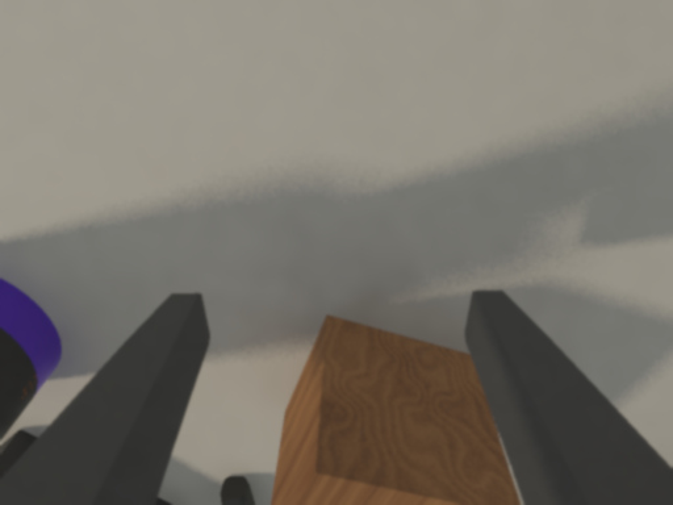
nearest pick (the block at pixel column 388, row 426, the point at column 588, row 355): block at pixel column 388, row 426
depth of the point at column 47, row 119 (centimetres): 11.4
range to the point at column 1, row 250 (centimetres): 13.8
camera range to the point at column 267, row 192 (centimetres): 12.4
